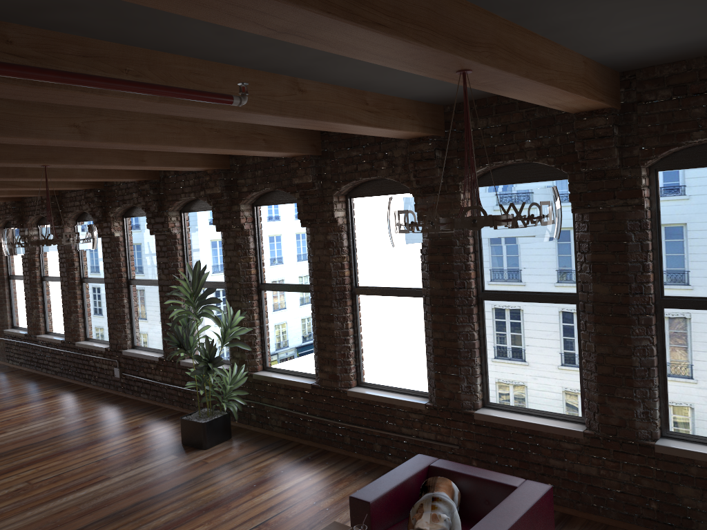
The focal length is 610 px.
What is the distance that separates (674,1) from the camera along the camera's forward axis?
2885mm

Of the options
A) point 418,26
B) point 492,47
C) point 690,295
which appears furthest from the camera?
point 690,295

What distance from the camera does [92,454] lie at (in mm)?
6838

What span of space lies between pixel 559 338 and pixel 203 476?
3672 mm

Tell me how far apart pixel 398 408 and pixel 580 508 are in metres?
1.81

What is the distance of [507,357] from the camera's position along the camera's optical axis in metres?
5.34

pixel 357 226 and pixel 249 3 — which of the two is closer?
pixel 249 3

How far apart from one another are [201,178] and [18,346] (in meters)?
6.61

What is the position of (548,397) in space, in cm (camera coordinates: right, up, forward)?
(163, -134, 512)

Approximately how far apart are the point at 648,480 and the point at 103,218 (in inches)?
305

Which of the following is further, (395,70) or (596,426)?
(596,426)

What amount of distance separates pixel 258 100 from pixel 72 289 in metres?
7.80

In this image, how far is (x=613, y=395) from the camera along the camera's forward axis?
15.1 feet

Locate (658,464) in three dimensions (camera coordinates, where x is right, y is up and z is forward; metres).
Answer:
(2.21, -1.65, 4.44)

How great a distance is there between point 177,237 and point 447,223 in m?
6.28

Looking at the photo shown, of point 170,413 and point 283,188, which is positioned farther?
point 170,413

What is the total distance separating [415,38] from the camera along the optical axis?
2.37 metres

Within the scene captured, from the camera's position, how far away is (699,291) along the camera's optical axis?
4377mm

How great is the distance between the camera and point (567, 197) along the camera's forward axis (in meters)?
4.93

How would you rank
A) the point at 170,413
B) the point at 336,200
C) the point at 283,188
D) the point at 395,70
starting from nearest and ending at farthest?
1. the point at 395,70
2. the point at 336,200
3. the point at 283,188
4. the point at 170,413

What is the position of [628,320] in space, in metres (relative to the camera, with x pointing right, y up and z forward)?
(2.03, -0.62, 4.51)

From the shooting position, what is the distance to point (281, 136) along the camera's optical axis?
585cm

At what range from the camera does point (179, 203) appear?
8.07 metres
